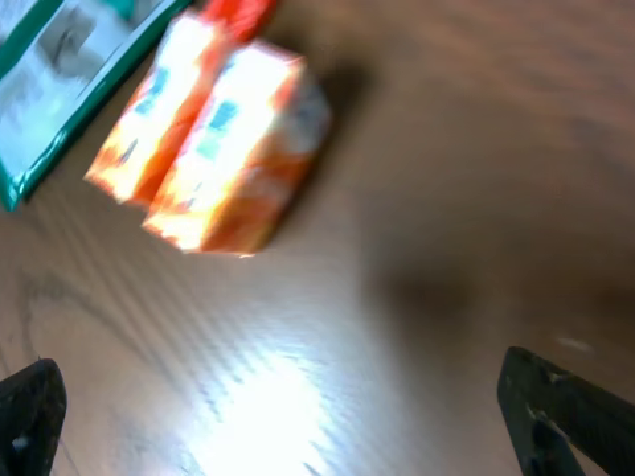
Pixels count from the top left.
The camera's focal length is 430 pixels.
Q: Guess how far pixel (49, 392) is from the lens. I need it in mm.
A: That's 86 mm.
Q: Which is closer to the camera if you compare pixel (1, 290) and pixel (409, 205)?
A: Looks like pixel (409, 205).
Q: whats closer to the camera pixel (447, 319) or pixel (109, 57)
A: Pixel (447, 319) is nearer.
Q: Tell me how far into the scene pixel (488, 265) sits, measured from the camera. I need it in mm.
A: That's 164 mm.
